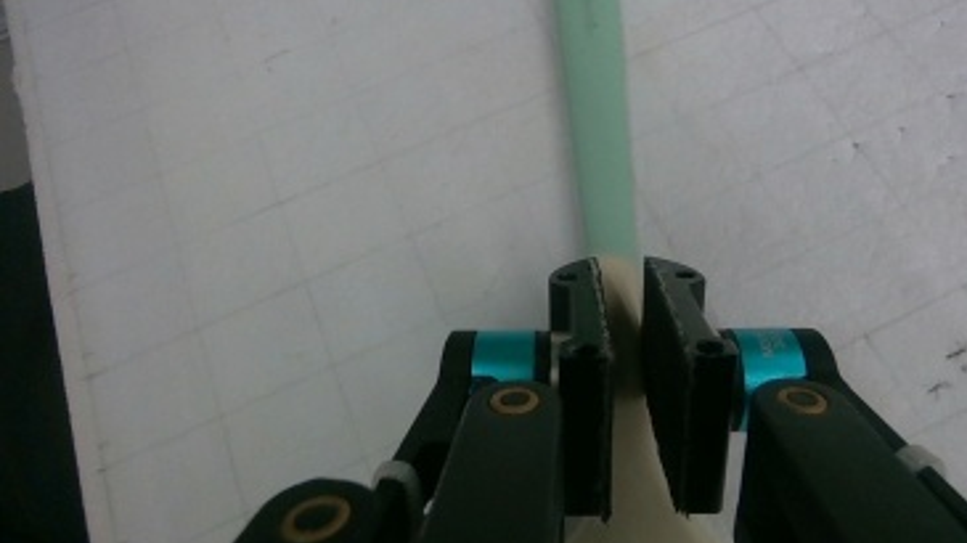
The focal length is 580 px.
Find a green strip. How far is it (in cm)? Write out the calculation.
Location: (597, 141)
Edge pixels: (571, 117), (626, 112)
Size in pixels = √((626 - 571)² + (117 - 112)²) = 55 px
Physical size ≈ 1.2 cm
Distance from the camera = focal length × physical size / size in pixels = 580 × 1.2 / 55 = 12.7 cm
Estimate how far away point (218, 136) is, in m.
0.133
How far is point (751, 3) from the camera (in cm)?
13.7
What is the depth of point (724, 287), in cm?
11.4
